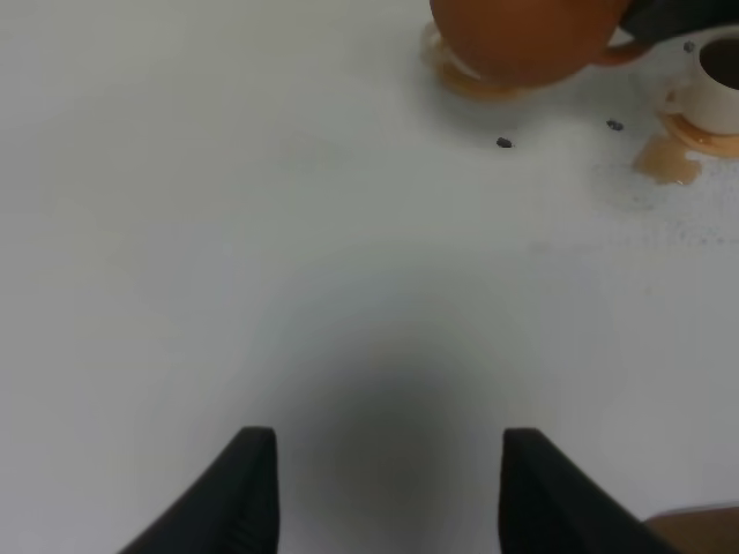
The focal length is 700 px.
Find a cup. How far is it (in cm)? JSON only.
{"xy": [704, 97], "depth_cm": 41.2}
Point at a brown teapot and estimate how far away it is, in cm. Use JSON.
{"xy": [520, 43], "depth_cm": 32.7}
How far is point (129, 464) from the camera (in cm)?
33.7
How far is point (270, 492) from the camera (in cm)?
11.7
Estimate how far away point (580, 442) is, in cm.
34.2
